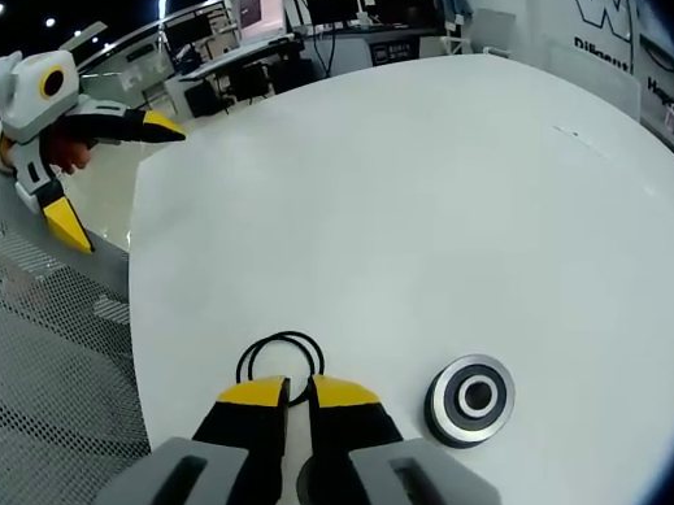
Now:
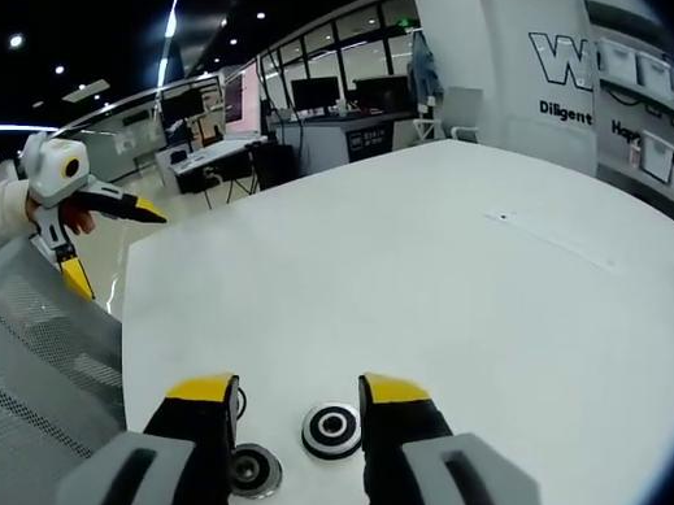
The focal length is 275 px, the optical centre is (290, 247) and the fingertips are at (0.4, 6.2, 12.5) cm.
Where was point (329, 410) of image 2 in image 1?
[473, 372]
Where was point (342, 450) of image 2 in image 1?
[481, 437]
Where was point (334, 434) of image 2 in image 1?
[478, 411]
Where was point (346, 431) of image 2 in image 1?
[493, 408]
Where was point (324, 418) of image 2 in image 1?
[466, 385]
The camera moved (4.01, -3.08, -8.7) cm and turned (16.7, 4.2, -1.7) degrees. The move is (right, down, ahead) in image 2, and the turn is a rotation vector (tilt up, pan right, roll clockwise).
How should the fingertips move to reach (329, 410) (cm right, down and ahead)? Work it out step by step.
In image 1: (473, 372)
Lens distortion: too large to triangulate
Depth ~ 16.5 cm
Right of the camera ~ 2.6 cm
Down from the camera ~ 11.3 cm
Offset = (right, down, depth) - fingertips = (2.6, 11.3, 16.5) - (0.4, 6.2, 12.5) = (2.2, 5.1, 4.0) cm
If I closed now, would that point be between the fingertips? no
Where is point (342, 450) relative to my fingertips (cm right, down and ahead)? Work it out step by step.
In image 1: (481, 437)
Lens distortion: too large to triangulate
Depth ~ 14.0 cm
Right of the camera ~ 3.3 cm
Down from the camera ~ 13.1 cm
Offset = (right, down, depth) - fingertips = (3.3, 13.1, 14.0) - (0.4, 6.2, 12.5) = (2.9, 6.9, 1.5) cm
If I closed now, would that point be between the fingertips? no
